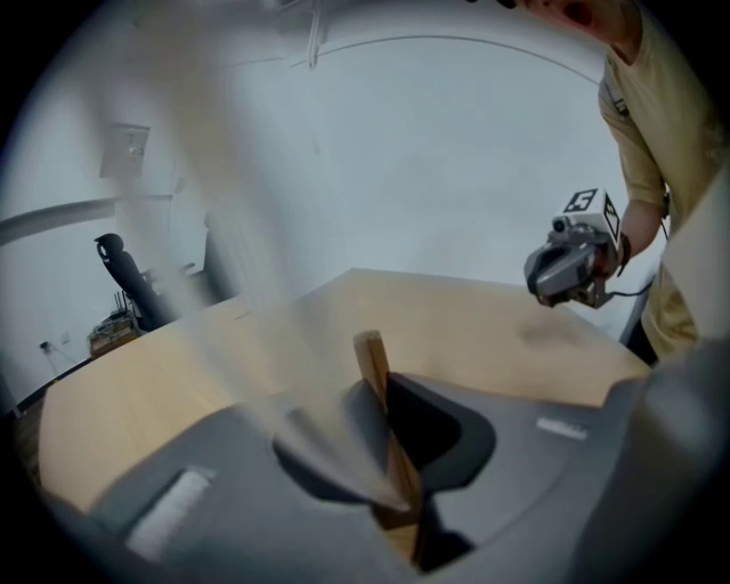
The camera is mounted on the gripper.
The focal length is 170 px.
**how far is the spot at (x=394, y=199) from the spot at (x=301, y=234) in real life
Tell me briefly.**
Best guess: 50.0 centimetres.

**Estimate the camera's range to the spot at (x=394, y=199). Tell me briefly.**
69.0 centimetres or so.

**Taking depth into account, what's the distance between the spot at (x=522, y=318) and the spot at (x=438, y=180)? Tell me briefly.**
60.3 centimetres

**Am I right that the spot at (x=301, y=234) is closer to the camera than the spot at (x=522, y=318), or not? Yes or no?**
No

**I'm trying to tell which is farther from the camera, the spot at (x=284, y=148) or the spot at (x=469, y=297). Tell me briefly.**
the spot at (x=284, y=148)

